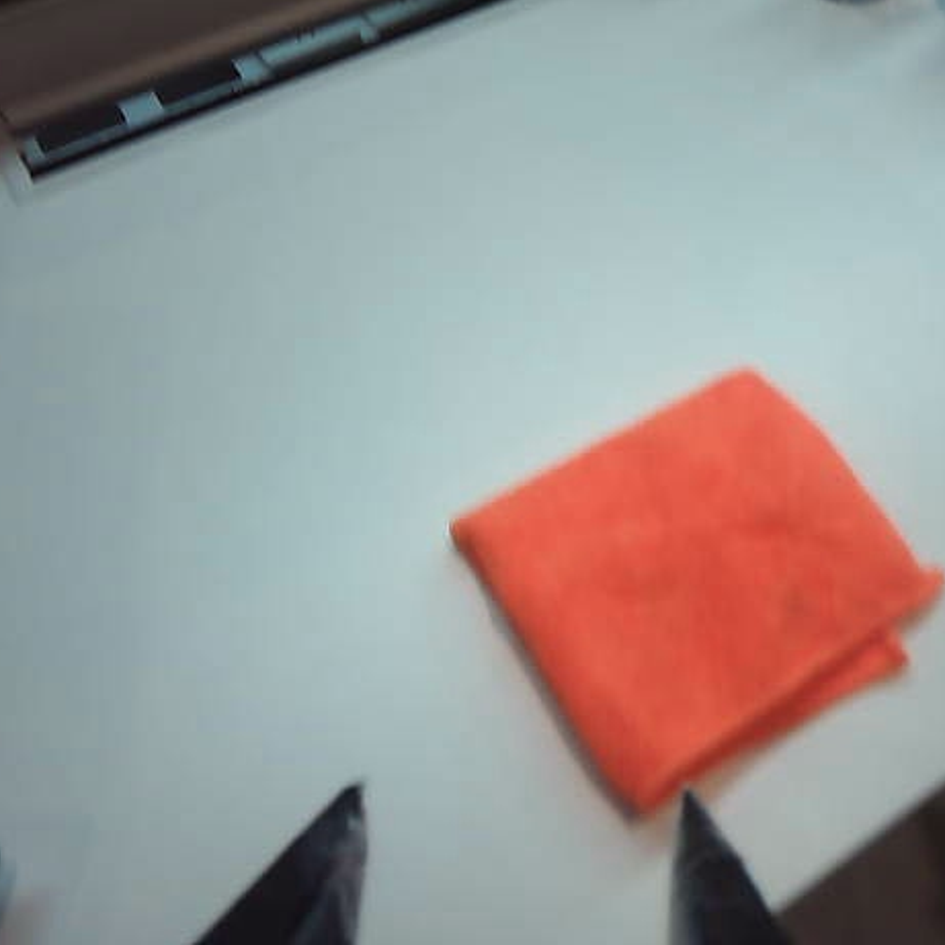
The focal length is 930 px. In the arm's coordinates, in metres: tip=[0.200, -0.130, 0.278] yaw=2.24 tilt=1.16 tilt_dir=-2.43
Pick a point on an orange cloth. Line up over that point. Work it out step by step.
Orange cloth: pixel (704, 579)
Where the gripper would land: below the picture
Error right in the picture: about 0.025 m
Error up in the picture: about 0.162 m
Picture right, in the arm's axes = (cos(yaw), sin(yaw)) = (cos(2.24), sin(2.24)) = (-0.620, 0.784)
Picture up, in the arm's axes = (-sin(yaw), cos(yaw)) = (-0.784, -0.620)
Move = error right * picture right + error up * picture up = 0.025 * (-0.620, 0.784) + 0.162 * (-0.784, -0.620) = (-0.143, -0.081) m
Target = tip + move = (0.200, -0.130) + (-0.143, -0.081) = (0.057, -0.211) m
Length of the move = sqrt((-0.143)^2 + (-0.081)^2) = 0.164 m
Lined up before the move (within 0.02 m)? 0.164 >= 0.02, so no
